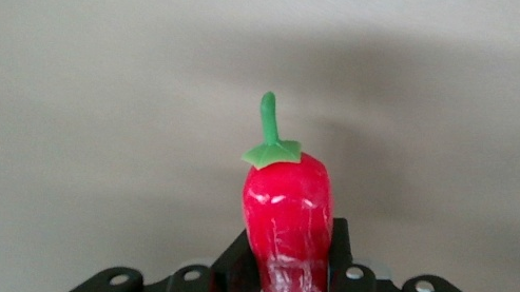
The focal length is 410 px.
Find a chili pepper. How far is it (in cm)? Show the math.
Pixel: (286, 225)
Edge pixels: (243, 213), (332, 213)
Span in the image = 332 - 243 = 89 px
Physical span ~ 2.9 cm
Distance from the camera = focal length * physical span / span in the image = 410 * 2.9 / 89 = 13.4 cm
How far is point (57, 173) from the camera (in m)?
0.25
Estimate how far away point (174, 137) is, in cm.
23.6
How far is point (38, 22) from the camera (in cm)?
22.8
